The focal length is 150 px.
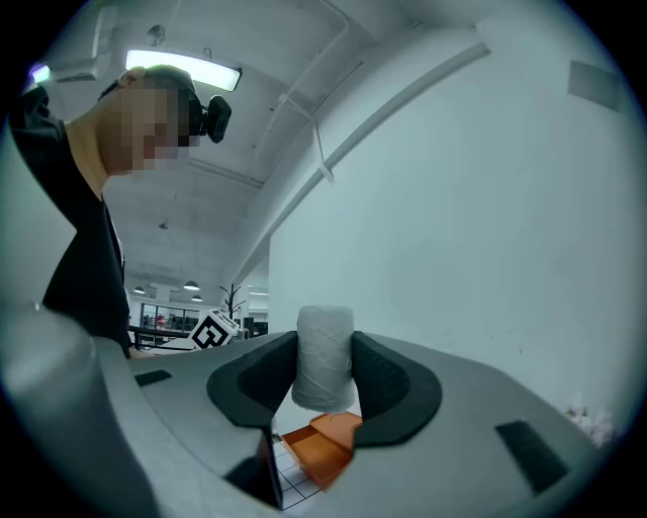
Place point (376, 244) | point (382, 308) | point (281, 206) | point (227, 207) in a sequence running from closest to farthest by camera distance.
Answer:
point (382, 308)
point (376, 244)
point (281, 206)
point (227, 207)

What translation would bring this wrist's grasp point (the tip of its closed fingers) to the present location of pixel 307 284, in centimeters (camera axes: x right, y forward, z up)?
(-11.0, 82.5, -11.5)

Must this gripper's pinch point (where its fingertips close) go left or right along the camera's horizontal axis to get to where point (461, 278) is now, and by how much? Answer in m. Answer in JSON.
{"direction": "right", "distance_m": 0.386}

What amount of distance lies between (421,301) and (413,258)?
0.144m

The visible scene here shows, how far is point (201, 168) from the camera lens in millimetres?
1810

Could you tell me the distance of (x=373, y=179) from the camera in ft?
2.187

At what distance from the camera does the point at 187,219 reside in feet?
10.097

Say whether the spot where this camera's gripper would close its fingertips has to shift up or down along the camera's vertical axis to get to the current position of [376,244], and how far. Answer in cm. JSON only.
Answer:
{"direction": "up", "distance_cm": 10.7}

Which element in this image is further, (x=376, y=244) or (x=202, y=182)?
(x=202, y=182)

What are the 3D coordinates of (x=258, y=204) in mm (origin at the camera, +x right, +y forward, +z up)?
(-1195, 2458, 923)

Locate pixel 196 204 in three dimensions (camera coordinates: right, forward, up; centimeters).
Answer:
(-298.6, 277.7, 121.4)

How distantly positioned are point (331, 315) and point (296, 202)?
130.4 cm

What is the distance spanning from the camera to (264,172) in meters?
2.206

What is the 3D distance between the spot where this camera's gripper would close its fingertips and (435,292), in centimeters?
44.6

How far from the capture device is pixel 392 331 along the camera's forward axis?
1.553 ft

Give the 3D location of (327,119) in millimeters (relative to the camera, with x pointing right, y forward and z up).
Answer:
(3, 1089, 1230)

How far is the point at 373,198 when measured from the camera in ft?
2.132

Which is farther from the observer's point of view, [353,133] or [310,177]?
[310,177]

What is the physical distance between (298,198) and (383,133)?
807 mm

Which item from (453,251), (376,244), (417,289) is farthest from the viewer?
(376,244)

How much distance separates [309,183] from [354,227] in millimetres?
624

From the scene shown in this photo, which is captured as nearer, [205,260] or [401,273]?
[401,273]

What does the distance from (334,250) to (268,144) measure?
6.480 ft

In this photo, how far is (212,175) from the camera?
2.002 meters

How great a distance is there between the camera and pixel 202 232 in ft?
12.105

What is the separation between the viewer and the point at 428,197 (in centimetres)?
45.6

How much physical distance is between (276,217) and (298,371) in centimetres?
152.9
